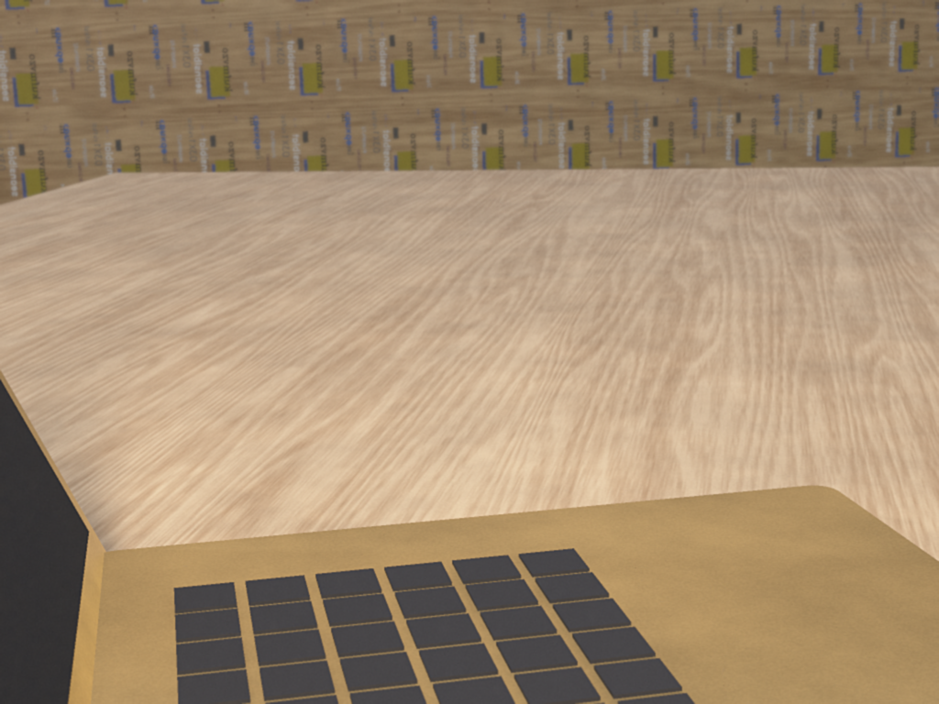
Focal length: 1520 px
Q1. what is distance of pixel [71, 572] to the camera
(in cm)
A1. 38.7

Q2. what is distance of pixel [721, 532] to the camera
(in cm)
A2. 44.2

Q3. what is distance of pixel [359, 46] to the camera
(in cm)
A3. 313.8

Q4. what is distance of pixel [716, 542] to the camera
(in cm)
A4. 43.4

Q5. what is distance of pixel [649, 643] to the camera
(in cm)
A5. 36.7

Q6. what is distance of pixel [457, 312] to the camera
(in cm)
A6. 82.5

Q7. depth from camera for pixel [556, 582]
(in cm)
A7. 40.5

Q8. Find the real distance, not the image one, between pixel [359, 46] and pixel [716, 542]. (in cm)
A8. 280.5

